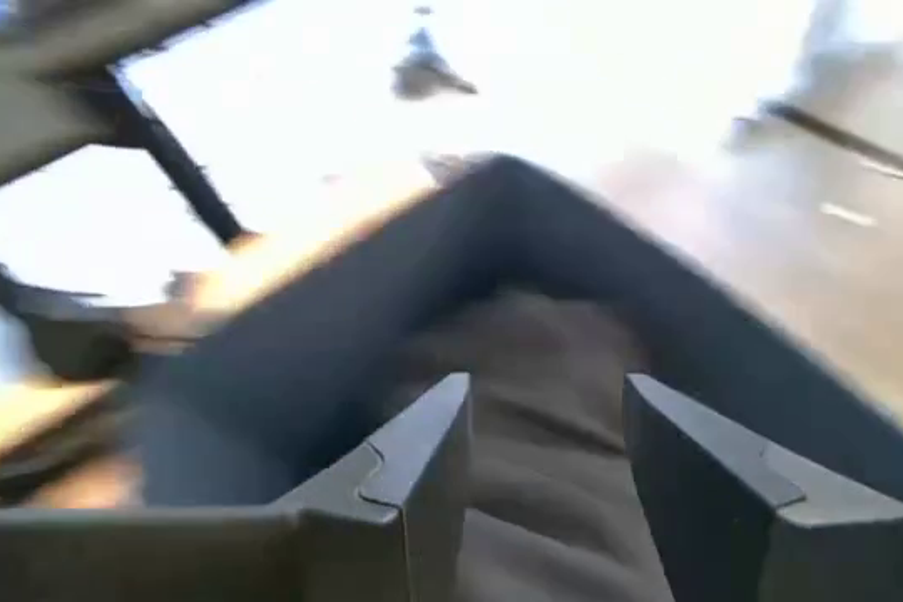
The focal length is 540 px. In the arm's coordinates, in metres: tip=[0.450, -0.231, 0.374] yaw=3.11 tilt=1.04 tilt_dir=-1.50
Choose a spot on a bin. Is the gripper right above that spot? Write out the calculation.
Bin: pixel (758, 377)
Going straight down, the gripper lands at: (584, 574)
Offset right in the picture ≈ 0.093 m
Offset up in the picture ≈ 0.085 m
Picture right, in the arm's axes = (cos(yaw), sin(yaw)) = (cos(3.11), sin(3.11)) = (-1.000, 0.032)
Picture up, in the arm's axes = (-sin(yaw), cos(yaw)) = (-0.032, -1.000)
Move = offset right * picture right + offset up * picture up = 0.093 * (-1.000, 0.032) + 0.085 * (-0.032, -1.000) = (-0.096, -0.082) m
New position = tip + move = (0.450, -0.231) + (-0.096, -0.082) = (0.354, -0.313) m
Length of the move = sqrt((-0.096)^2 + (-0.082)^2) = 0.126 m
Lined up (within 0.02 m)? 0.126 >= 0.02, so no
